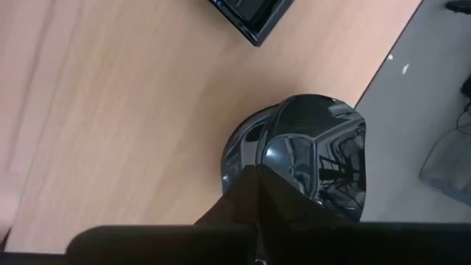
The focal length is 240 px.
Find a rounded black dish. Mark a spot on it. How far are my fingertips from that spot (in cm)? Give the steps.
Where the fingertips would meet: pixel (257, 175), depth ≈ 10.9 cm
Rounded black dish: pixel (313, 150), depth ≈ 12.9 cm
Forward = object depth - fingertip depth = 12.9 - 10.9 = 2.0 cm
Right of the fingertips ≈ 3.2 cm
Down from the fingertips ≈ -1.0 cm
Total distance = √(forward² + right² + down²) = √(2.0² + 3.2² + (-1.0)²) = 3.9 cm
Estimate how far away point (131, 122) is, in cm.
13.9
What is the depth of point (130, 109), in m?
0.137
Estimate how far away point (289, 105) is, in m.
0.133
